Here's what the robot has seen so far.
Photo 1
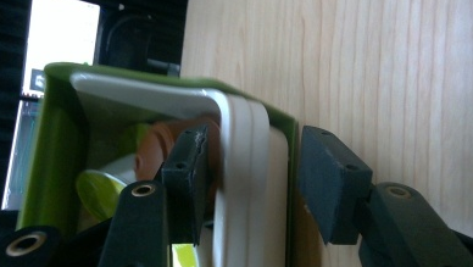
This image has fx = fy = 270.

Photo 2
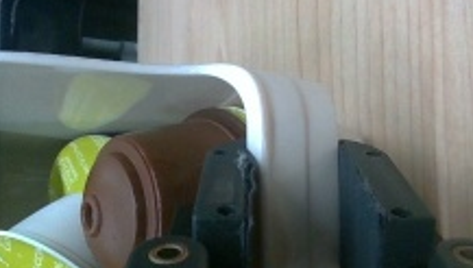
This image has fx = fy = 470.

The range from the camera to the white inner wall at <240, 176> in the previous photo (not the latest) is 3.4 inches.
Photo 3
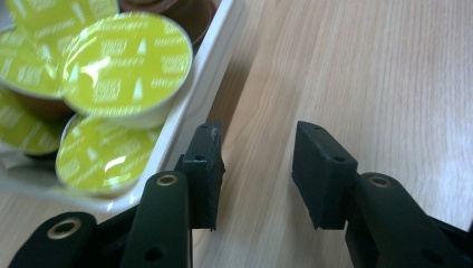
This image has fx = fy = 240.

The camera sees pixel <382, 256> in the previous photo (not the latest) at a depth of 2.9 inches.
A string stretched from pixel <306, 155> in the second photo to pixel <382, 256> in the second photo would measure 1.1 inches.
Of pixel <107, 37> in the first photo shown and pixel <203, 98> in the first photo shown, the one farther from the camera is pixel <107, 37> in the first photo shown.
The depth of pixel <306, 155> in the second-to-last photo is 3.7 inches.
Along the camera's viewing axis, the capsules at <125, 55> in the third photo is 4.0 inches out.
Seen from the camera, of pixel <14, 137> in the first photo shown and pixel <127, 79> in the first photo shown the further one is pixel <14, 137> in the first photo shown.
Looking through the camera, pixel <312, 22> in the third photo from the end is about 6.4 inches away.
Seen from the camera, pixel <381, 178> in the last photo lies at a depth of 2.8 inches.
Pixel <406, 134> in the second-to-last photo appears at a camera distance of 5.7 inches.
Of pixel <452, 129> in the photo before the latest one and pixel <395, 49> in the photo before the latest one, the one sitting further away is pixel <395, 49> in the photo before the latest one.
